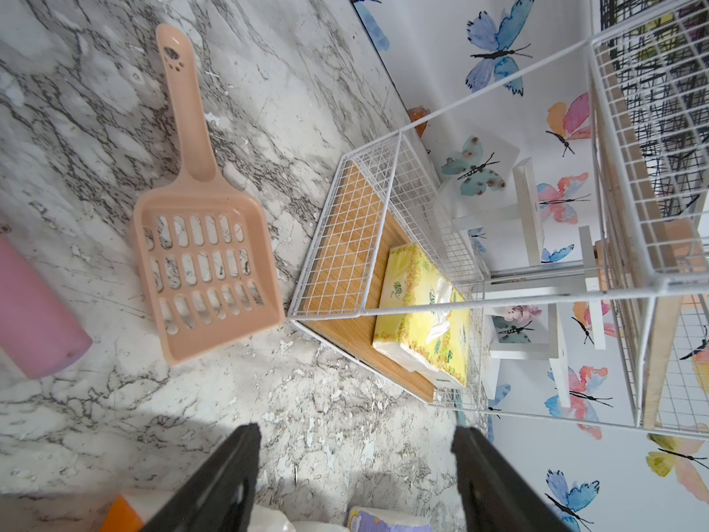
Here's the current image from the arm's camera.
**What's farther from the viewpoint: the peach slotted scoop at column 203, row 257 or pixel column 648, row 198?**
the peach slotted scoop at column 203, row 257

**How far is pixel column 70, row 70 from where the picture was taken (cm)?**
16.6 cm

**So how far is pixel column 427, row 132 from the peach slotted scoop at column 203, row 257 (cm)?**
50.7 cm

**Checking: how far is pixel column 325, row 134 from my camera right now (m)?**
0.333 m

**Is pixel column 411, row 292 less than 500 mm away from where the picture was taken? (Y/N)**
Y

